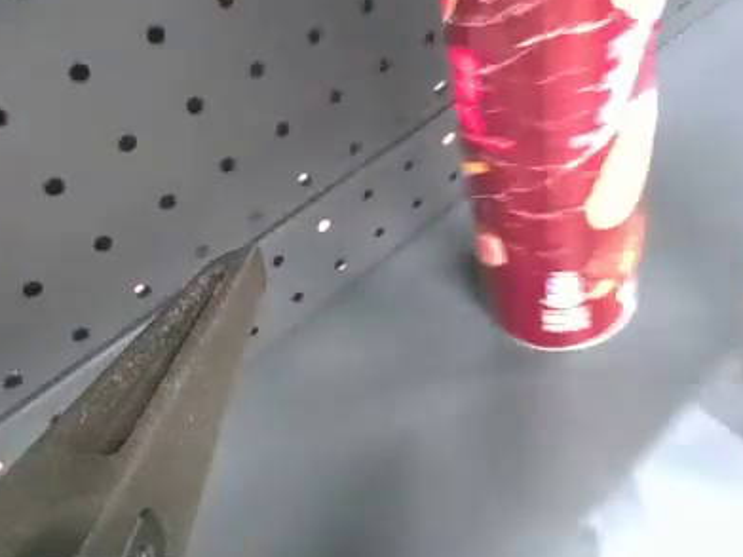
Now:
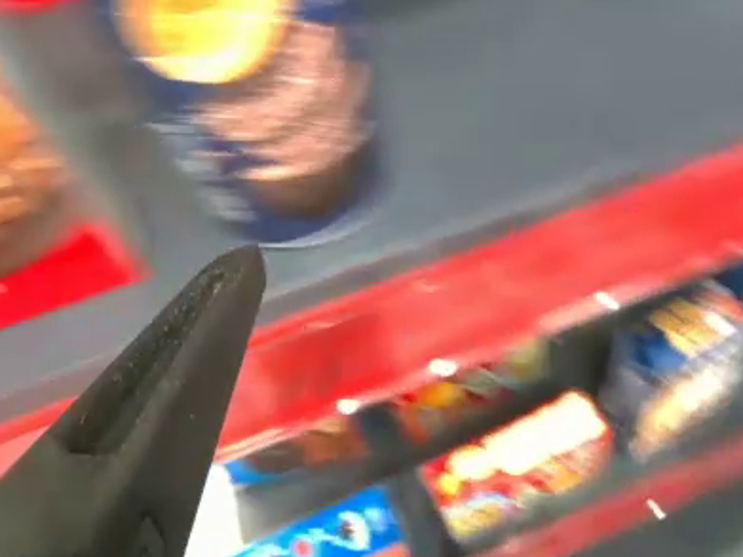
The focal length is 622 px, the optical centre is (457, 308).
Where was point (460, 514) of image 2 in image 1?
out of view
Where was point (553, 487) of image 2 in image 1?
out of view
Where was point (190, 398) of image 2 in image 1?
on the gripper
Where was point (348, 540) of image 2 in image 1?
out of view
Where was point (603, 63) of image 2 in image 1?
out of view
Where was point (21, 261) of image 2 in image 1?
out of view
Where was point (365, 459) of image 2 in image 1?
out of view
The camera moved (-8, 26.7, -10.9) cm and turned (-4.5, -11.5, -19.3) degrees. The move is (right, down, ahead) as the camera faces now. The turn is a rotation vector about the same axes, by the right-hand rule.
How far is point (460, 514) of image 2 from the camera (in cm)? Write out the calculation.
In image 1: out of view, so can't triangulate
Depth by eye ≈ 49.4 cm
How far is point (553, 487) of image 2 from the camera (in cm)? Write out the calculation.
In image 1: out of view, so can't triangulate
Depth by eye ≈ 52.9 cm
